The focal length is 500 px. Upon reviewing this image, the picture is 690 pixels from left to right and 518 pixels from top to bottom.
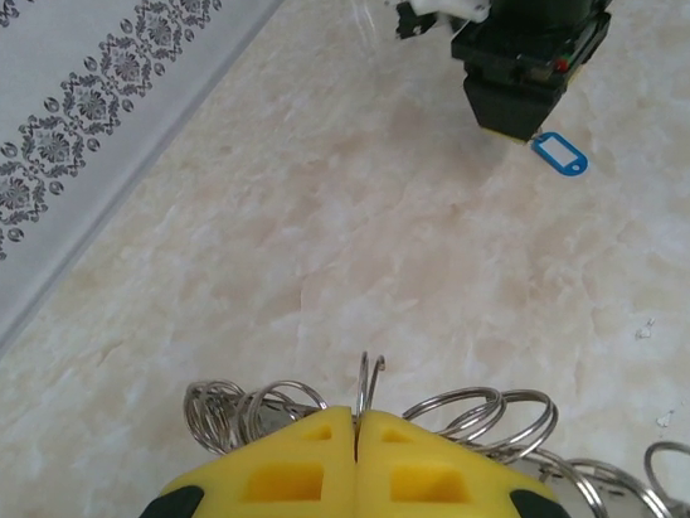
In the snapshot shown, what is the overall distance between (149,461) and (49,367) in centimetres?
15.2

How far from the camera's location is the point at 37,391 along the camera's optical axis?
425 millimetres

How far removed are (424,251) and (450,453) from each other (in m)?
0.304

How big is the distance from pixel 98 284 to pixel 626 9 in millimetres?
549

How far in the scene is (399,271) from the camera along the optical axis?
1.213 feet

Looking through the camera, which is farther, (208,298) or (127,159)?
(127,159)

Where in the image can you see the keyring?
(364, 378)

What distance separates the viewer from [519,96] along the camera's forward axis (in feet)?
0.992

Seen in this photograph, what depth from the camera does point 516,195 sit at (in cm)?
37.1

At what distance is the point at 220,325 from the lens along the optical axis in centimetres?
39.8

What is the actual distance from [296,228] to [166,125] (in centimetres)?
26.5

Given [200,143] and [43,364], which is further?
[200,143]

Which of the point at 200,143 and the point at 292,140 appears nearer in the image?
the point at 292,140

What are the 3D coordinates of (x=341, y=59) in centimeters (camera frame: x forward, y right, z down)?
(53.5, -0.3, -21.6)

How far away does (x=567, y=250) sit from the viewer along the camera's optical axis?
1.100 ft

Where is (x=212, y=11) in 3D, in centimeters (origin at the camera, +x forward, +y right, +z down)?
(60.8, -16.4, -30.5)

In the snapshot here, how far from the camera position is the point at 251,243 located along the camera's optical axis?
43.4 centimetres

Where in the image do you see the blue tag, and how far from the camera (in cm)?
(559, 154), 37.8 cm

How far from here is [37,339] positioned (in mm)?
459
